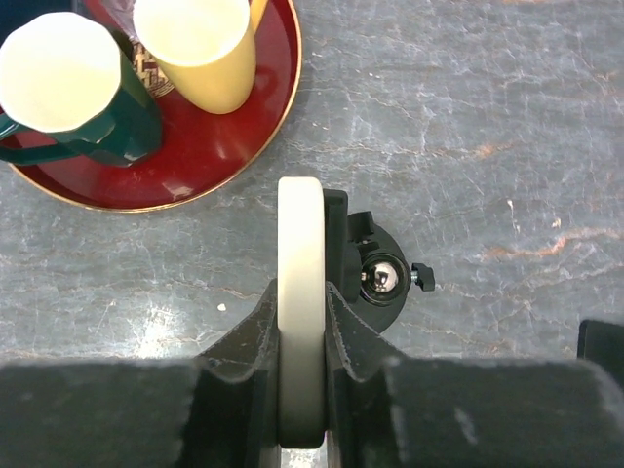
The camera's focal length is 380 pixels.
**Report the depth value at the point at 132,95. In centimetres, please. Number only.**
26.8

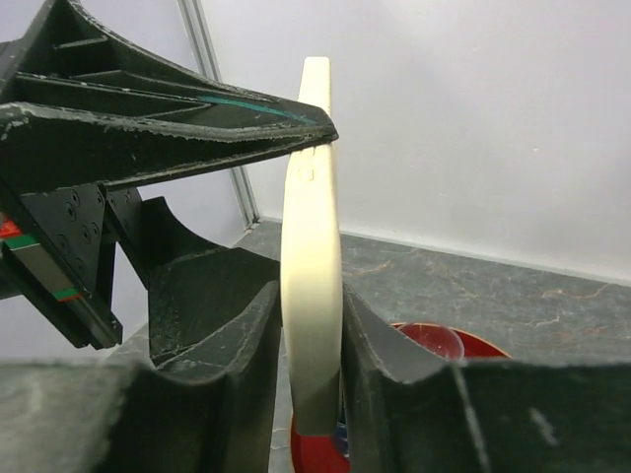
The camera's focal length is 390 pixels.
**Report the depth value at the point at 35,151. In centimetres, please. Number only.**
8.6

